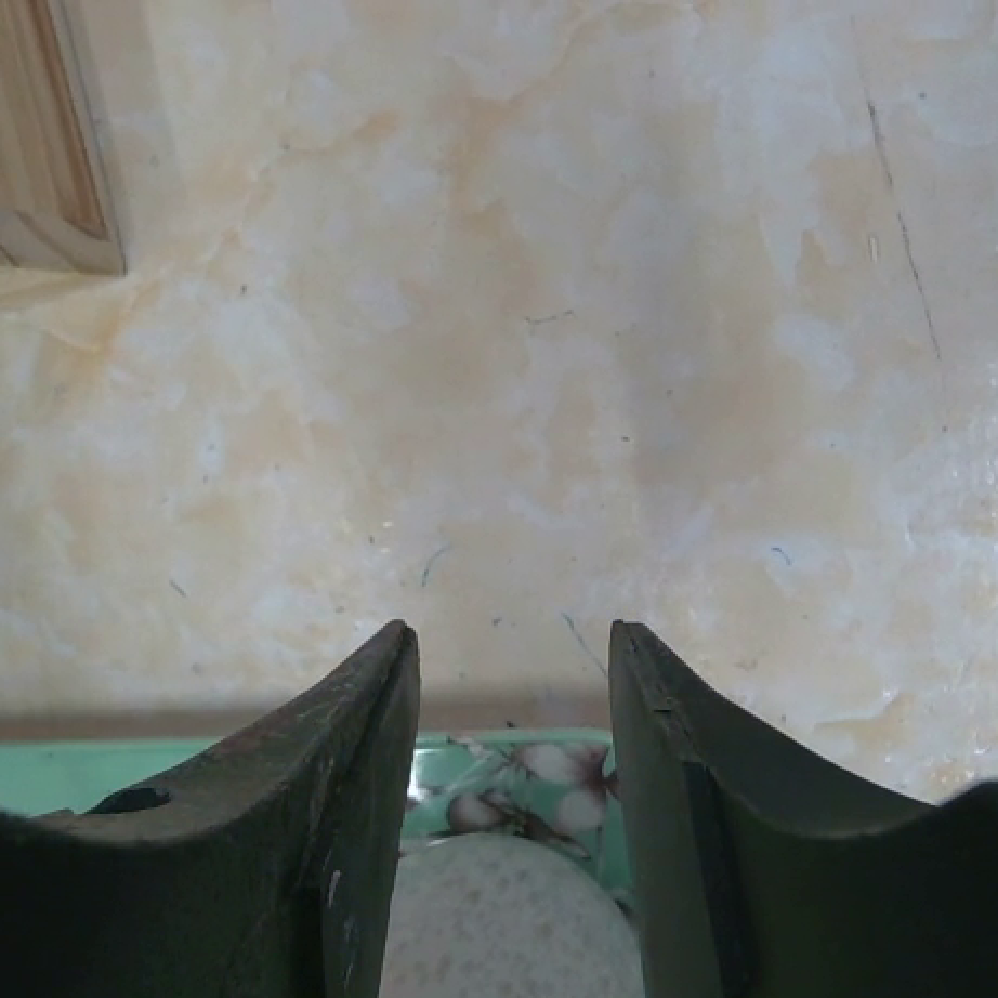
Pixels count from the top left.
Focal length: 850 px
how much distance between gripper fingers and the pale cup at pixel (x=494, y=953)
~4.3 in
